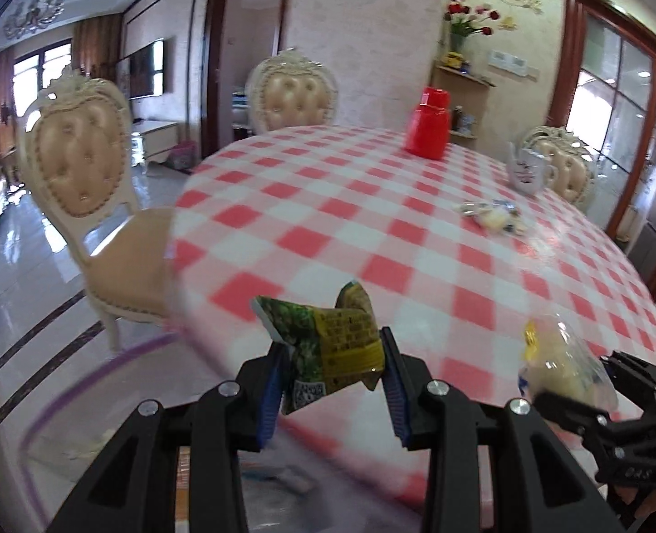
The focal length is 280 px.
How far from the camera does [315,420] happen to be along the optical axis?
18.1 cm

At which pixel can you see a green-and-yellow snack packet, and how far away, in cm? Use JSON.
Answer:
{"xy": [332, 349], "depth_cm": 9.2}

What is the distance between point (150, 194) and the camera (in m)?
2.055

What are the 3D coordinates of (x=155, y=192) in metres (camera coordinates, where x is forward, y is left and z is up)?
(2.084, 1.532, 0.655)

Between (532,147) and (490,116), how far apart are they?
12.81 inches

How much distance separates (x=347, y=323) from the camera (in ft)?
0.323

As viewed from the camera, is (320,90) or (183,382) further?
(320,90)

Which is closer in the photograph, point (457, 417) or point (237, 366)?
point (457, 417)

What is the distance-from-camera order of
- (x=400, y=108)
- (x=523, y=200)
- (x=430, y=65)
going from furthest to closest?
(x=400, y=108) > (x=430, y=65) > (x=523, y=200)

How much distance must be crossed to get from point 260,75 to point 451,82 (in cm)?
108.3

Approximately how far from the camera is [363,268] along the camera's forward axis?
324 millimetres

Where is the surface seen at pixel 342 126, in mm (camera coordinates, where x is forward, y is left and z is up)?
(1023, -55, 560)

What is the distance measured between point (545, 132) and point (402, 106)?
91.6cm

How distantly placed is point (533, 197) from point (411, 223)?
2.094 ft

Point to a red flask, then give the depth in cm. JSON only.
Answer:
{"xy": [426, 123], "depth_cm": 73.4}

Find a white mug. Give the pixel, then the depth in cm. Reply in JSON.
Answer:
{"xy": [528, 172], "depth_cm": 66.8}

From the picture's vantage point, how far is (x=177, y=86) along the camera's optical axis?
2.221 m

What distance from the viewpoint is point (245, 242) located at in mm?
338

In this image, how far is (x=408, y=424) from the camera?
0.213ft

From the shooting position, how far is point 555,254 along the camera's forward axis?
43.9 cm
